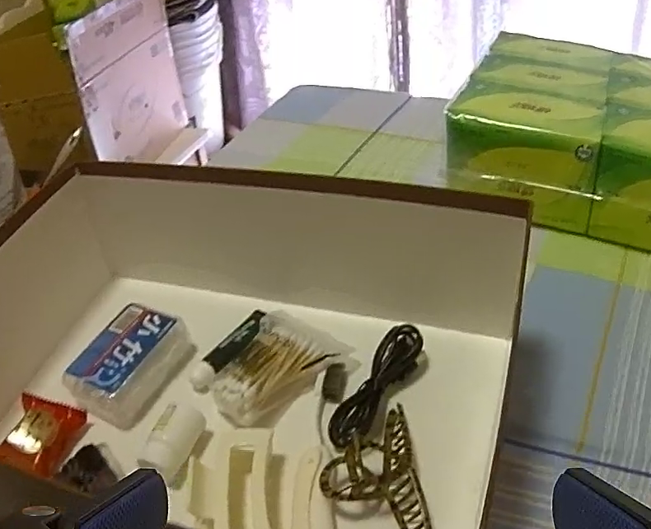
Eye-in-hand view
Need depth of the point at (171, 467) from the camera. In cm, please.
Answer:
Approximately 33 cm
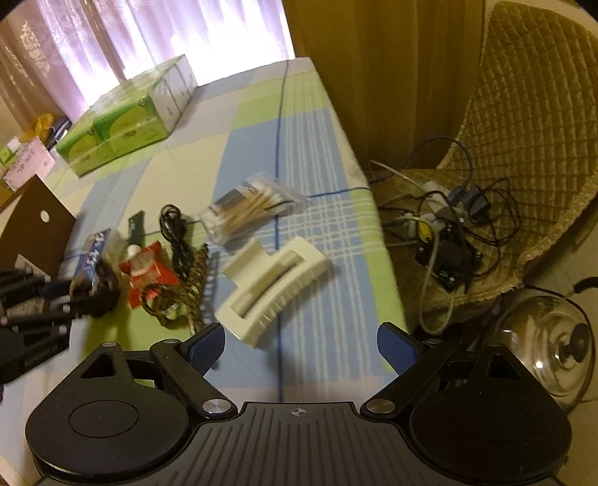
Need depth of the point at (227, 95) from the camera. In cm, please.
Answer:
Approximately 44 cm
